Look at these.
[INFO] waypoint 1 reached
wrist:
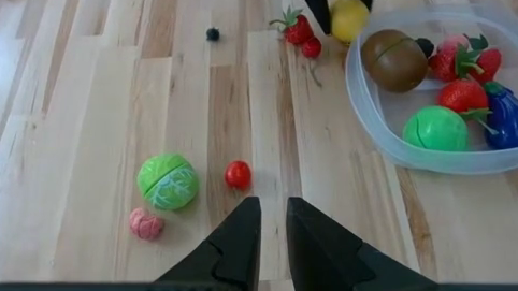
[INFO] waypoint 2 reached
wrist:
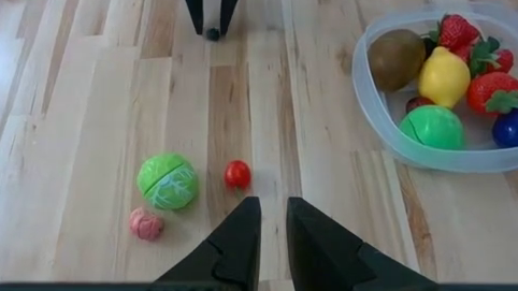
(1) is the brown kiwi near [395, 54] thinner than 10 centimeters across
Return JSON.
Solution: {"value": true}
